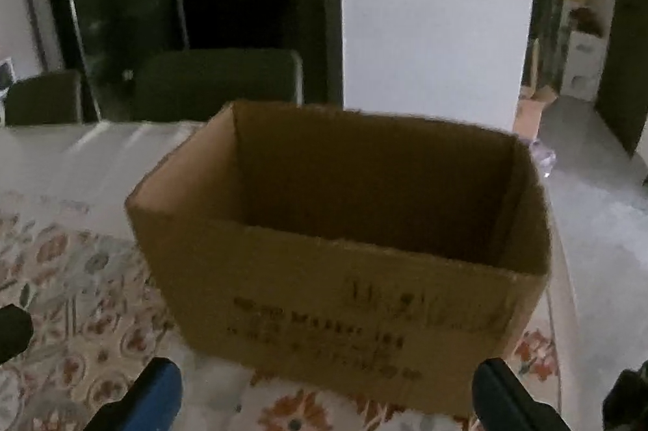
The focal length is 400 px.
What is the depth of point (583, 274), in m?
1.321
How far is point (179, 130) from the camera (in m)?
0.628
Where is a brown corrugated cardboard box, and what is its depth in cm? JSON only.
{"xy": [344, 252], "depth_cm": 17.6}
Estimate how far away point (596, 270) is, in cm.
133.4
